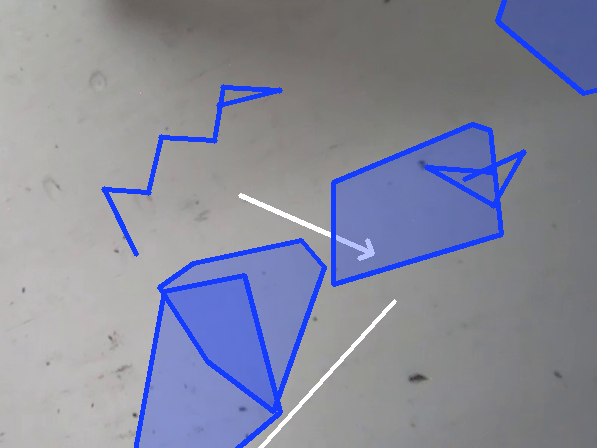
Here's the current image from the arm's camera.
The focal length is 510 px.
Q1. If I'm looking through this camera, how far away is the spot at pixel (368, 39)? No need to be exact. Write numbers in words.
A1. eleven centimetres

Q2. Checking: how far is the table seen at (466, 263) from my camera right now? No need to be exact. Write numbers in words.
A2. eleven centimetres

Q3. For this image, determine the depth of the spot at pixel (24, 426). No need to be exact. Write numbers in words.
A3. eleven centimetres

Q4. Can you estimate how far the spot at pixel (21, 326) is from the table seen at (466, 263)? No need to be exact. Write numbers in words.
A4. nine centimetres

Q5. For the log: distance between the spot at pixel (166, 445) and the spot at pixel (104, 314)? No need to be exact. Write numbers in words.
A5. three centimetres

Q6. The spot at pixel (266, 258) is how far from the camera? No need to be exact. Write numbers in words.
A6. eleven centimetres

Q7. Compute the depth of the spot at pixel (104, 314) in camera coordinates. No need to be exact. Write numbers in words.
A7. eleven centimetres

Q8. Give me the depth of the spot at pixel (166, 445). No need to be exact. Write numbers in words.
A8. eleven centimetres

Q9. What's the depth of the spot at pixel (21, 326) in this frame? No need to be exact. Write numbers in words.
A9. ten centimetres

